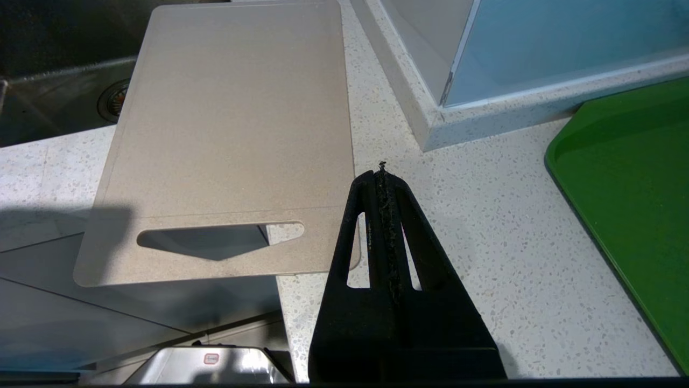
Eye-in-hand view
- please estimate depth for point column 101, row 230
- 12.2 inches
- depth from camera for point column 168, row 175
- 13.0 inches
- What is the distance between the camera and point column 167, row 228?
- 12.1 inches
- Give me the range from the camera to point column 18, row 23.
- 24.0 inches
